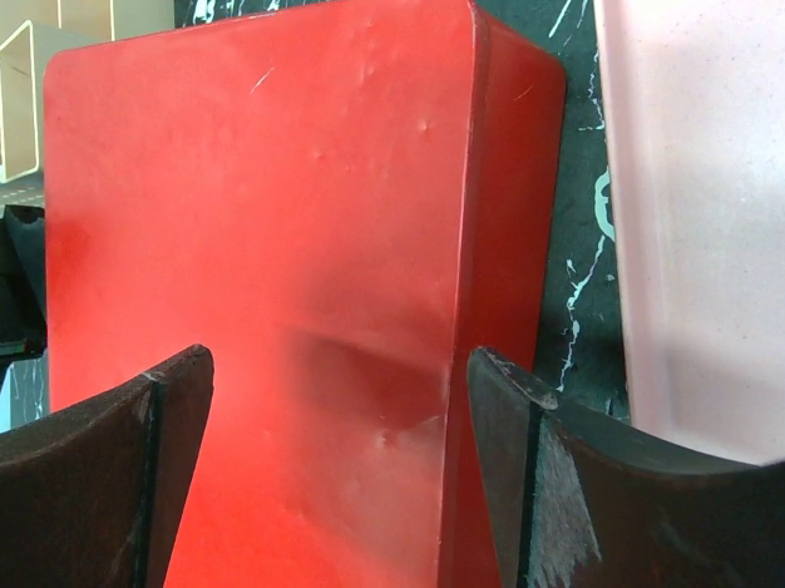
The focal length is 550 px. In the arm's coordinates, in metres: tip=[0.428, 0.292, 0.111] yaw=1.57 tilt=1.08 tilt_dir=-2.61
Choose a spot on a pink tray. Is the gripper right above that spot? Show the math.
Pink tray: at (750, 68)
Spot straight below the gripper: (381, 350)
Gap right in the picture ≈ 0.083 m
Gap up in the picture ≈ 0.082 m
Picture right, in the arm's axes = (cos(yaw), sin(yaw)) = (cos(1.57), sin(1.57)) = (0.001, 1.000)
Picture up, in the arm's axes = (-sin(yaw), cos(yaw)) = (-1.000, 0.001)
Move = gap right × picture right + gap up × picture up = 0.083 × (0.001, 1.000) + 0.082 × (-1.000, 0.001) = (-0.082, 0.083) m
Target = tip + move = (0.428, 0.292) + (-0.082, 0.083) = (0.346, 0.375) m
Length of the move = √((-0.082)² + 0.083²) = 0.117 m
Lined up (within 0.02 m)? 0.117 ≥ 0.02, so no
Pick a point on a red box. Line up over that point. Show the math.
Red box: at (300, 154)
Spot straight below the gripper: (381, 350)
Gap right in the picture ≈ -0.026 m
Gap up in the picture ≈ 0.061 m
Picture right, in the arm's axes = (cos(yaw), sin(yaw)) = (cos(1.57), sin(1.57)) = (0.001, 1.000)
Picture up, in the arm's axes = (-sin(yaw), cos(yaw)) = (-1.000, 0.001)
Move = gap right × picture right + gap up × picture up = -0.026 × (0.001, 1.000) + 0.061 × (-1.000, 0.001) = (-0.061, -0.026) m
Target = tip + move = (0.428, 0.292) + (-0.061, -0.026) = (0.367, 0.266) m
Length of the move = √((-0.061)² + (-0.026)²) = 0.066 m
Lined up before the move (within 0.02 m)? 0.066 ≥ 0.02, so no
